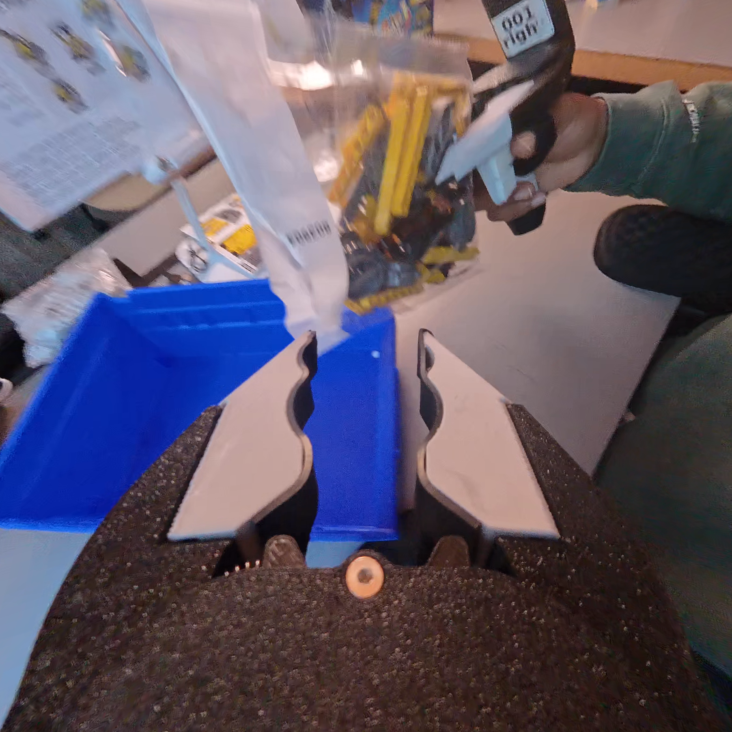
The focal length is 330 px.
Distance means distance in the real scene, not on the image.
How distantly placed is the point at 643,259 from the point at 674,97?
0.496 feet

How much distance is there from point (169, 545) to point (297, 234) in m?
0.145

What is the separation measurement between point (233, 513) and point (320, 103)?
20.2 cm

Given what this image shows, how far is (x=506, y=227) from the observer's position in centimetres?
43.5

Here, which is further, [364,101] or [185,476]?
[364,101]

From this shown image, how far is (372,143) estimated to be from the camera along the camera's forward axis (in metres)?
0.191

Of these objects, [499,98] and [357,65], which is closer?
[357,65]

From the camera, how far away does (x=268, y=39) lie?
0.355 metres

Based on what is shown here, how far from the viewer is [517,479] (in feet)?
0.234

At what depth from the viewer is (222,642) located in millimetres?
45

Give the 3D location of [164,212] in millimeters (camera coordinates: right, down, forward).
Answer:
(-344, -263, 578)

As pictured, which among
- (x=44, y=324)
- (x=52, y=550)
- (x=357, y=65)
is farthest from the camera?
(x=44, y=324)

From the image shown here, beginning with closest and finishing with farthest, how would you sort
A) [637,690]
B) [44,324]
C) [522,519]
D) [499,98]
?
[637,690], [522,519], [499,98], [44,324]

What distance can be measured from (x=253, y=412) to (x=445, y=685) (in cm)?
7.1

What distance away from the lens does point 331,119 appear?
0.181m

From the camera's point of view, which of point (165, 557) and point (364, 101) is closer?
point (165, 557)

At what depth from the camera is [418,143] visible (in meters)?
0.196

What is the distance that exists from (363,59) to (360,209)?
0.251 ft

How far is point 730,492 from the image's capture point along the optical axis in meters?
0.167

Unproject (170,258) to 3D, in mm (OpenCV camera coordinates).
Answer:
(-297, -163, 511)

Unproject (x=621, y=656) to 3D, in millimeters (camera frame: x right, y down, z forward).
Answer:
(36, 42, 45)

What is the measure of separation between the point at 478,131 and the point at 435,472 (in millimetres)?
233

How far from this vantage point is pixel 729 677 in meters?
0.160
